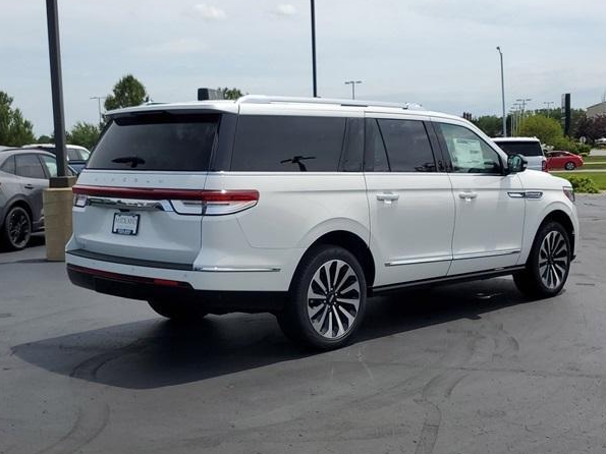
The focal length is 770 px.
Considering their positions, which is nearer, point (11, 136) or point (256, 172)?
point (256, 172)

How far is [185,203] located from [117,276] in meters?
0.83

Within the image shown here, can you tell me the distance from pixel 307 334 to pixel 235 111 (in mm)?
1766

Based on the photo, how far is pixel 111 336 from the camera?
6.64 m

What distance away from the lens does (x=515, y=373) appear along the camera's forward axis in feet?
18.2

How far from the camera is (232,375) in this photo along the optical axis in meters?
5.51

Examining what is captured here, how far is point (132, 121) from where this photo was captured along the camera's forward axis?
6.01 meters

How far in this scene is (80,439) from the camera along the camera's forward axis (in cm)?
432

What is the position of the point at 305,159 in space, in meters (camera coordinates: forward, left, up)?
(5.91, -0.02, 0.52)

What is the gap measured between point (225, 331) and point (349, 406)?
224cm

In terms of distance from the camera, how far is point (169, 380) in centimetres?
539

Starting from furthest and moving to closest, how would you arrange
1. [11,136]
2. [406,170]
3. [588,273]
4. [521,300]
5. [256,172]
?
[11,136] > [588,273] > [521,300] > [406,170] > [256,172]

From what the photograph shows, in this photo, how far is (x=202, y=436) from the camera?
4354mm

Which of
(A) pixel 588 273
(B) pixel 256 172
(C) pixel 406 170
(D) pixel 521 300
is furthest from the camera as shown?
(A) pixel 588 273

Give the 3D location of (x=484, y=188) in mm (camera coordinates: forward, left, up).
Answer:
(7348, -1739, 366)

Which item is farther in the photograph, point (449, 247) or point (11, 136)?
point (11, 136)

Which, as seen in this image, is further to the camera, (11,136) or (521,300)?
(11,136)

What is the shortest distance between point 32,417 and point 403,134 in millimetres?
3855

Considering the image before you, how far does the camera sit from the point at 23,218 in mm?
12759

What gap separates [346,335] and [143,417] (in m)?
2.03

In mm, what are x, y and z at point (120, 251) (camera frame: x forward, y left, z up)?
(5713, 1362, -186)

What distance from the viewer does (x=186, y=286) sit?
17.3 feet

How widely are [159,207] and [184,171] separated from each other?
0.31 metres
